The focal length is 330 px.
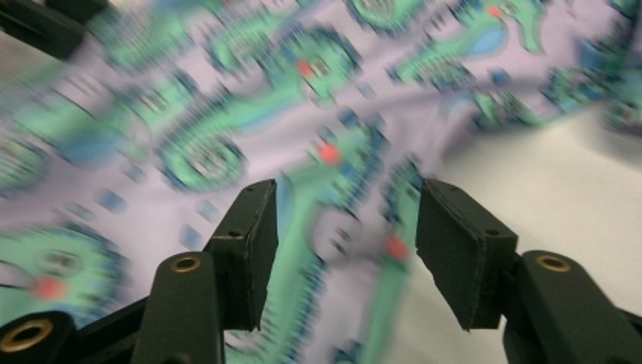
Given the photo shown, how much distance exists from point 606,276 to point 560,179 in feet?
0.13

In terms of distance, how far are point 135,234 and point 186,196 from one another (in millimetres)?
26

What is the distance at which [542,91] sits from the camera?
0.543 feet

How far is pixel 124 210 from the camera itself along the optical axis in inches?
5.83

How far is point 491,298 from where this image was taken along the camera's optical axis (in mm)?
72

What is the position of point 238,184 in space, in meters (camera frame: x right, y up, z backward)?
(-0.038, -0.001, -0.152)

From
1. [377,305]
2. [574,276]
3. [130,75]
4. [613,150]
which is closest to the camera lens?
[574,276]

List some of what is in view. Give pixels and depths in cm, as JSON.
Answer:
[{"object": "blurred fabric", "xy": [227, 97], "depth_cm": 17.7}]

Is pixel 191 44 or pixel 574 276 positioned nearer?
pixel 574 276

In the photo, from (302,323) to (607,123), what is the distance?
165mm

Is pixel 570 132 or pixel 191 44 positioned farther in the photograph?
pixel 191 44

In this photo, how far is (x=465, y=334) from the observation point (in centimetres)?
10.7

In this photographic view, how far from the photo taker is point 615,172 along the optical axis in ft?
0.46

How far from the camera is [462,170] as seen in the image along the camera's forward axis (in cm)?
14.4

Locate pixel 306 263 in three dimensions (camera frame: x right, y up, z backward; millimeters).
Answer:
(-5, -32, -131)

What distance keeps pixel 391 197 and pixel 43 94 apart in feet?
0.68

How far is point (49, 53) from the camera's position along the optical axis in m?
0.20

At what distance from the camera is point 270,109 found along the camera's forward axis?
0.557ft
